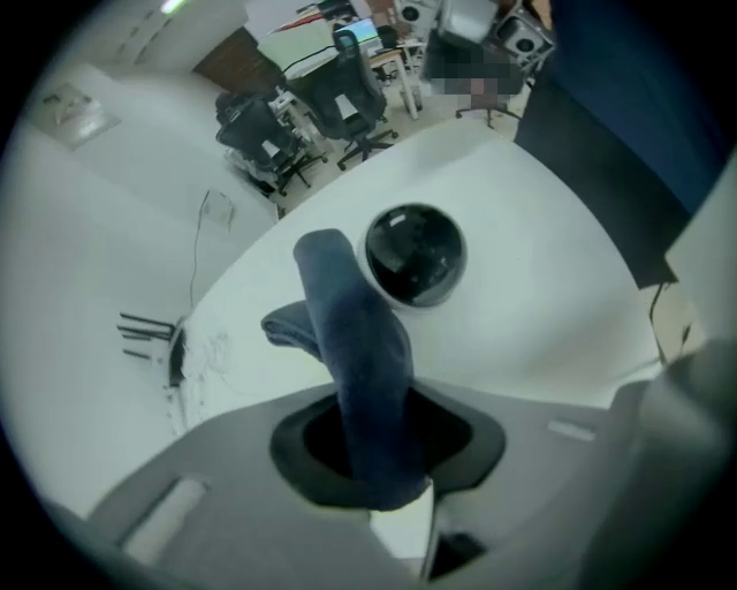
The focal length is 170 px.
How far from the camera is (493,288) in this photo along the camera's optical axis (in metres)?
0.144

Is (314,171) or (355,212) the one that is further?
(314,171)

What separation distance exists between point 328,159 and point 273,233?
1.830 m

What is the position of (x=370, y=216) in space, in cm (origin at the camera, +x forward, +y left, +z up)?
(21.4, 0.5, 10.2)

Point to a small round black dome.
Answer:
(415, 256)

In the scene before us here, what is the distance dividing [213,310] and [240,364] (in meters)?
0.153

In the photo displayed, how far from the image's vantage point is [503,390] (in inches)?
4.67

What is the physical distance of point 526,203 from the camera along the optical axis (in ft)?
0.496

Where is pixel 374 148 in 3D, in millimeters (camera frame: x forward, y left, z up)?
(1165, -3, 1192)

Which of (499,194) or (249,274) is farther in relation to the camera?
(249,274)

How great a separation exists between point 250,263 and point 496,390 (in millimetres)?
385

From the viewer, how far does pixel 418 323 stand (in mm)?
157

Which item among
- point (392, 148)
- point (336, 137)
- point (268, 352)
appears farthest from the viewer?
point (336, 137)

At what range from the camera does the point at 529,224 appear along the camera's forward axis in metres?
0.146

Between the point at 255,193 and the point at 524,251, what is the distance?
187.9 cm

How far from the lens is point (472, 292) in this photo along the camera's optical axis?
0.150 metres

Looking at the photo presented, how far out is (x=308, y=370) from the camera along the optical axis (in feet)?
0.584

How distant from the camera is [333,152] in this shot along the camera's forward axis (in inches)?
60.04
